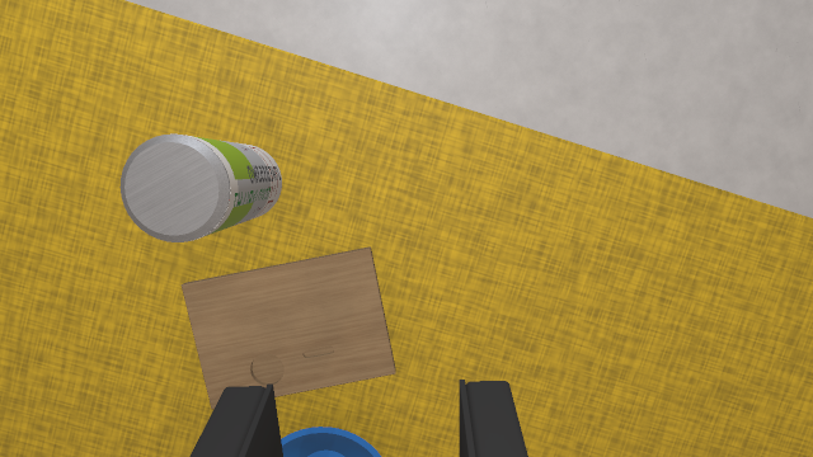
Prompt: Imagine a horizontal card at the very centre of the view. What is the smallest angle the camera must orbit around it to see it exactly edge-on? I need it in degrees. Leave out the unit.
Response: 84

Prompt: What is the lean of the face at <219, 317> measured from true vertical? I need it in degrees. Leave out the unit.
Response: 90

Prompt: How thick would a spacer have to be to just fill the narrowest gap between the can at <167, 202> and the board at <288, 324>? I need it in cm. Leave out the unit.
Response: 4

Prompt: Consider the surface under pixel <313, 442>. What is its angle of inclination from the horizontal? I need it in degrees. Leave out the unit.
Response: 41

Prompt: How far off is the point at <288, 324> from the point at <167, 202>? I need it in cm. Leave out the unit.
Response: 16

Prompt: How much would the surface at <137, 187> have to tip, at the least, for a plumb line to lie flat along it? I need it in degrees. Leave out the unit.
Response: 90

